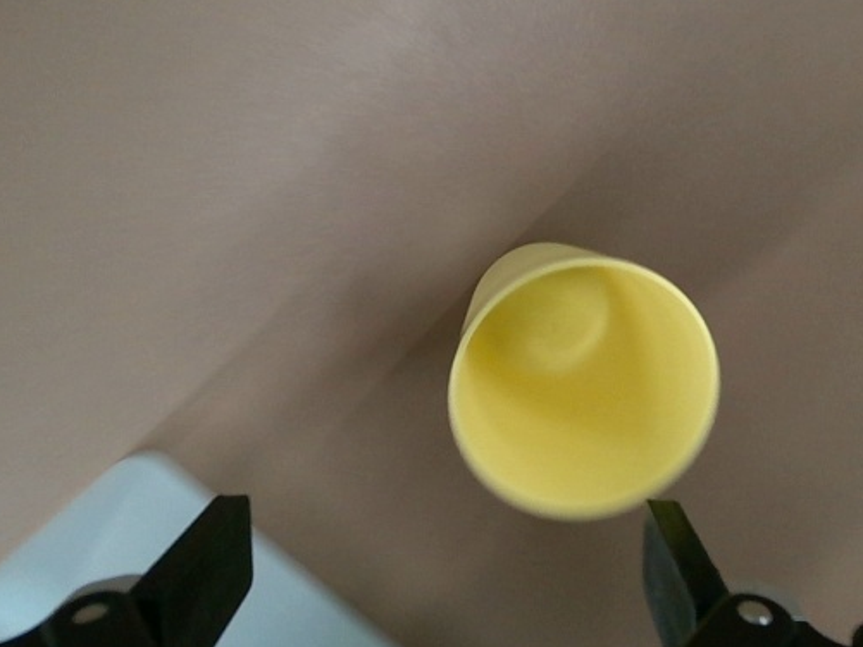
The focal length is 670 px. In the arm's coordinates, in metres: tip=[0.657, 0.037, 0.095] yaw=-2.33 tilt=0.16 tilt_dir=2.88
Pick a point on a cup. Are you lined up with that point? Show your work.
Cup: pixel (584, 372)
Where the gripper would land: (446, 355)
Error right in the picture ≈ 0.054 m
Error up in the picture ≈ -0.007 m
Picture right, in the arm's axes = (cos(yaw), sin(yaw)) = (cos(-2.33), sin(-2.33)) = (-0.688, -0.725)
Picture up, in the arm's axes = (-sin(yaw), cos(yaw)) = (0.725, -0.688)
Move = error right × picture right + error up × picture up = 0.054 × (-0.688, -0.725) + (-0.007) × (0.725, -0.688) = (-0.042, -0.034) m
New position = tip + move = (0.657, 0.037) + (-0.042, -0.034) = (0.615, 0.003) m
Length of the move = √((-0.042)² + (-0.034)²) = 0.054 m
Lined up (within 0.02 m)? 0.054 ≥ 0.02, so no
